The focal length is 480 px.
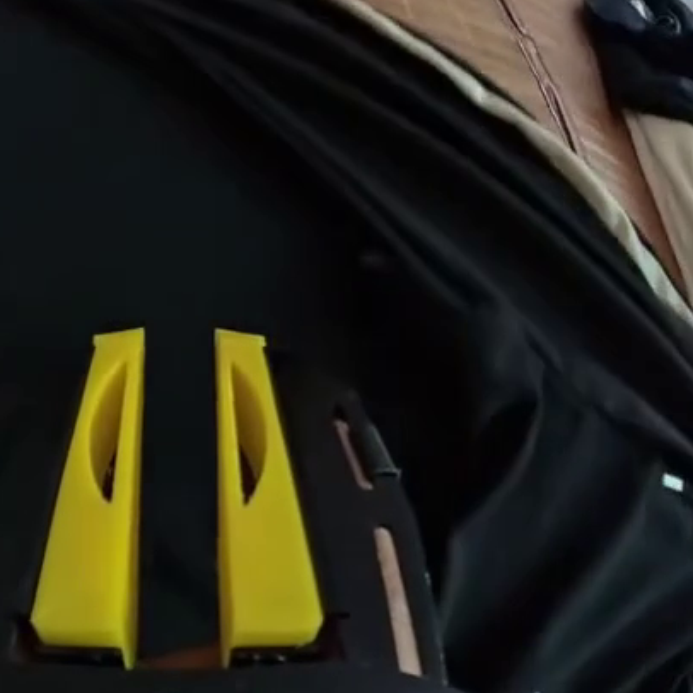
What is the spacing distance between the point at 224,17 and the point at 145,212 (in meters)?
0.18

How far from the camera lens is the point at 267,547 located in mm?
70

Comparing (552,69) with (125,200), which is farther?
(552,69)

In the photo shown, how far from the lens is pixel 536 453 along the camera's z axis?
246 millimetres

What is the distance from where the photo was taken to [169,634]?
0.505 ft

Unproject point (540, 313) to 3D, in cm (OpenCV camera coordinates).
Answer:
(11.7, -2.0, 28.4)

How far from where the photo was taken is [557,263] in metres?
0.30

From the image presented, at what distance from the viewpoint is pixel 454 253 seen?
0.874 feet

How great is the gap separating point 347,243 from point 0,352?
6.65 inches

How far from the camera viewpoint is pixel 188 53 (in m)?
0.24

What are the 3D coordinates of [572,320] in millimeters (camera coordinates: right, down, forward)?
(143, -17, 295)

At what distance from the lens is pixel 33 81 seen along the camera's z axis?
0.21 m

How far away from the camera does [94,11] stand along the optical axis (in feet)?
0.79

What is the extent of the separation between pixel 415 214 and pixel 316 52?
0.13 metres

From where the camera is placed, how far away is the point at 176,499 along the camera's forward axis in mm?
171

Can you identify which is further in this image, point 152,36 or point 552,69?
point 552,69

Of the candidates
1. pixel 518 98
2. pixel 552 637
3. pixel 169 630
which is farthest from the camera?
pixel 518 98

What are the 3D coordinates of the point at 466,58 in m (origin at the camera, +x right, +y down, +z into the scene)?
(0.120, -0.244, 0.383)

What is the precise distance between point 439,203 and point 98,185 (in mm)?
191

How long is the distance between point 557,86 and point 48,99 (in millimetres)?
457

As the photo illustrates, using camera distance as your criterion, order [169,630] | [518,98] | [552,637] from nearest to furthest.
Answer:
[169,630] → [552,637] → [518,98]

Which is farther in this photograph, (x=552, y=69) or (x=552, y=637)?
(x=552, y=69)

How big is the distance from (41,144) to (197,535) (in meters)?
0.21
